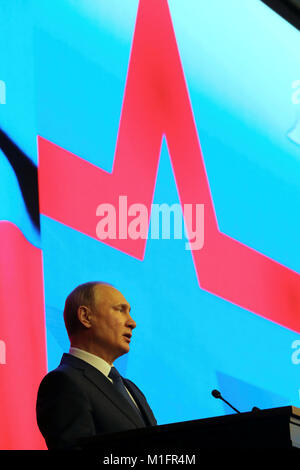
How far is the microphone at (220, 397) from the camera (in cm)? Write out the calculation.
Edges: (212, 390), (237, 413)
Real size across the view ≈ 10.5 cm
Size in pixels = √((237 - 212)² + (413 - 390)²) = 34 px
Focal length ≈ 1670 px
Depth = focal length · real size / size in pixels = 1670 · 10.5 / 34 = 515.7 cm
